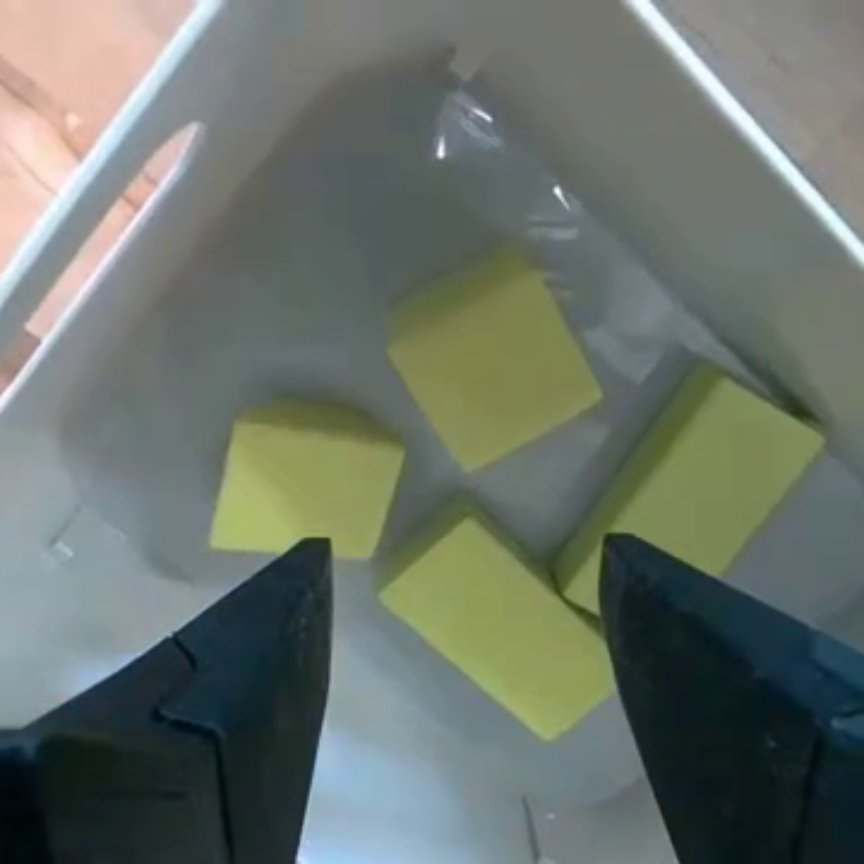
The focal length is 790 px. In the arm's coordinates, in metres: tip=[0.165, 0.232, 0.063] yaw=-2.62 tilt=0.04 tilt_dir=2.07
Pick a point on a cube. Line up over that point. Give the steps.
Cube: at (315, 457)
Going straight down, the gripper lands at: (456, 430)
Gap right in the image ≈ -0.029 m
Gap up in the image ≈ -0.009 m
Image right, in the arm's axes = (cos(yaw), sin(yaw)) = (cos(-2.62), sin(-2.62)) = (-0.867, -0.498)
Image up, in the arm's axes = (-sin(yaw), cos(yaw)) = (0.498, -0.867)
Move = gap right × image right + gap up × image up = -0.029 × (-0.867, -0.498) + (-0.009) × (0.498, -0.867) = (0.021, 0.022) m
Goal = tip + move = (0.165, 0.232) + (0.021, 0.022) = (0.186, 0.254) m
Distance to move = √(0.021² + 0.022²) = 0.030 m
Lined up before moving (within 0.02 m)? 0.030 ≥ 0.02, so no
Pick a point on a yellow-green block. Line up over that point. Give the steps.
Yellow-green block: at (486, 351)
Going straight down, the gripper lands at: (456, 430)
Gap right in the image ≈ 0.005 m
Gap up in the image ≈ 0.015 m
Image right, in the arm's axes = (cos(yaw), sin(yaw)) = (cos(-2.62), sin(-2.62)) = (-0.867, -0.498)
Image up, in the arm's axes = (-sin(yaw), cos(yaw)) = (0.498, -0.867)
Move = gap right × image right + gap up × image up = 0.005 × (-0.867, -0.498) + 0.015 × (0.498, -0.867) = (0.003, -0.015) m
Goal = tip + move = (0.165, 0.232) + (0.003, -0.015) = (0.168, 0.217) m
Distance to move = √(0.003² + (-0.015)²) = 0.015 m
Lined up before moving (within 0.02 m)? 0.015 < 0.02, so yes
